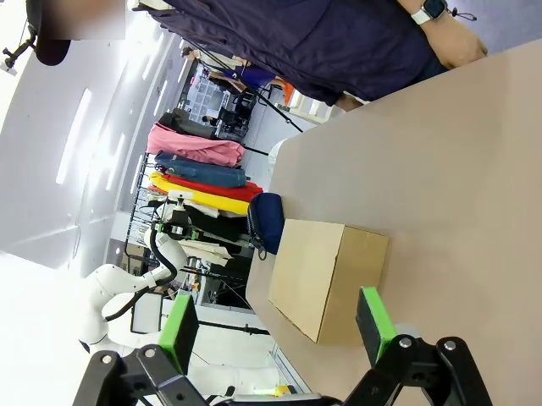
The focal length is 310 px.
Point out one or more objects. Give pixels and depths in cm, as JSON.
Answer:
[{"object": "pouch", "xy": [266, 221], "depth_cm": 88.9}, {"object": "box", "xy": [325, 275], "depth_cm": 44.6}]

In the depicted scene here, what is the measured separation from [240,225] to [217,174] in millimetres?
392

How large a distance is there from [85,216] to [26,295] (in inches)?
112.66

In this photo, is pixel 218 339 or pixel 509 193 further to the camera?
pixel 218 339

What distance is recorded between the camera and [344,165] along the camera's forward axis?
2.106 feet

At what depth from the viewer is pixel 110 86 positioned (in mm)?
3613

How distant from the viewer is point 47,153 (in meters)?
2.435

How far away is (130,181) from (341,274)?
556.7 centimetres

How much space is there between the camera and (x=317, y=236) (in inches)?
19.80

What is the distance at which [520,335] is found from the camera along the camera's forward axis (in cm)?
20.7

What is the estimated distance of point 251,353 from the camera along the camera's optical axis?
4.021 feet

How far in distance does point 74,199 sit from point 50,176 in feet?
2.919

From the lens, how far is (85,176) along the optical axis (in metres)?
3.674

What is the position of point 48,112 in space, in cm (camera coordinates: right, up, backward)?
(-210.3, 91.4, -225.3)

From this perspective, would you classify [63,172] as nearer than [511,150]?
No

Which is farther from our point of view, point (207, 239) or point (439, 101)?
point (207, 239)

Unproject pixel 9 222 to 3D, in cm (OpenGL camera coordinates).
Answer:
(-225.8, -11.4, -195.2)

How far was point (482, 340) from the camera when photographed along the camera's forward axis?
0.249m
